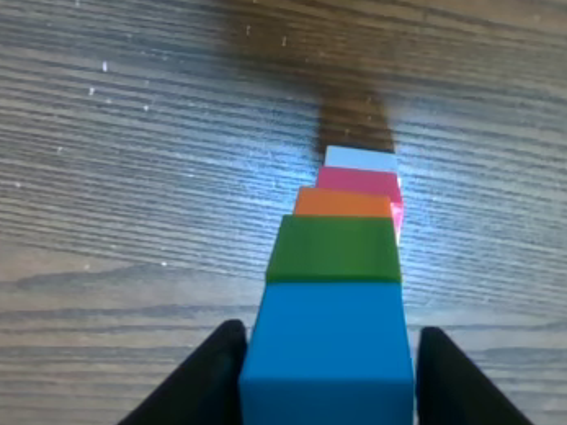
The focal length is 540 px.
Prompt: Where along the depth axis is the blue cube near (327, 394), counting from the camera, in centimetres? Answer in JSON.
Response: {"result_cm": 8.5}

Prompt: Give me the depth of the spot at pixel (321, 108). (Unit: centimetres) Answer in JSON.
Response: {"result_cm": 19.2}

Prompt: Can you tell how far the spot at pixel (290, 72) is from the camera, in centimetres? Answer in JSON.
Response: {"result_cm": 18.8}

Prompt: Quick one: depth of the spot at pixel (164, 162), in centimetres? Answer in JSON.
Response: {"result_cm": 20.7}

